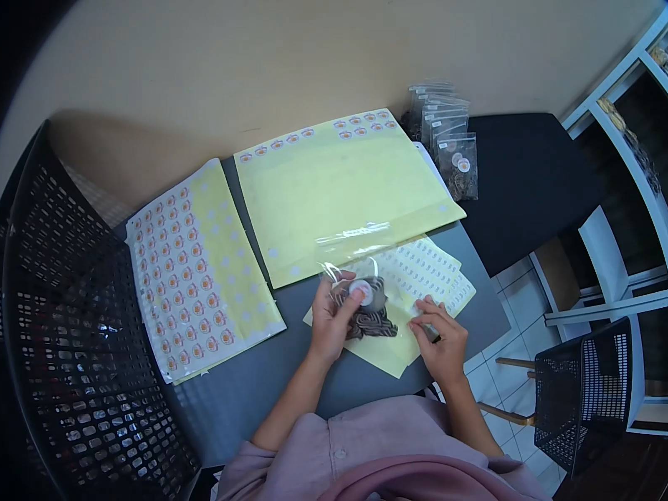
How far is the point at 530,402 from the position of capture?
1.025 m

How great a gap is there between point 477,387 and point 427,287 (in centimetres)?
119.7

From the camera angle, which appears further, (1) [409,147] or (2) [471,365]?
(2) [471,365]

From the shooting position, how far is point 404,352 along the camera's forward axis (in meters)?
0.344

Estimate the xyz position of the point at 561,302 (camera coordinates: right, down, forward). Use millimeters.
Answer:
(1356, 304, 1075)

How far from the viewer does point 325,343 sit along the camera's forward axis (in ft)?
0.963

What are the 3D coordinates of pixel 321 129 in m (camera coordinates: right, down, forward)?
(-0.030, -0.234, 0.461)

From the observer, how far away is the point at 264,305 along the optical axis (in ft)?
1.162

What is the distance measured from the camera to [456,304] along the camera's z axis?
363 mm

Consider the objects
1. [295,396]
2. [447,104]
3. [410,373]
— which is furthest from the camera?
[447,104]

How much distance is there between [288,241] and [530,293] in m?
1.571

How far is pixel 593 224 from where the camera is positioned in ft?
2.486

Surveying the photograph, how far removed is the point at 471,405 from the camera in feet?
0.902

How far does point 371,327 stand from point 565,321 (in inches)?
61.85

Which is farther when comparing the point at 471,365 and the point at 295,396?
the point at 471,365

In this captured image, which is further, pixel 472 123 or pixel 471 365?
pixel 471 365

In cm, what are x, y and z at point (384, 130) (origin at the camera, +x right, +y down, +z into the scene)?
(9.3, -23.7, 46.3)

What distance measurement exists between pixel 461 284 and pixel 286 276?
274mm

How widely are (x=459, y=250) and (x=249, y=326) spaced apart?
35.3 centimetres

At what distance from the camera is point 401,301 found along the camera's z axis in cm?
36.6

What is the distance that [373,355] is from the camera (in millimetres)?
345

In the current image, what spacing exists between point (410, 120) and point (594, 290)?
169.8cm

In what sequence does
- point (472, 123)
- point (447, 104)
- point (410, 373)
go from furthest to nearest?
point (472, 123)
point (447, 104)
point (410, 373)
